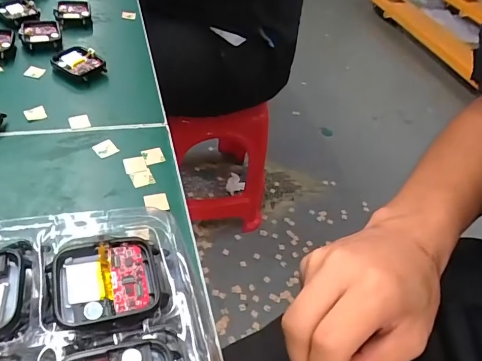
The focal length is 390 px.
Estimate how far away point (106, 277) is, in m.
0.16
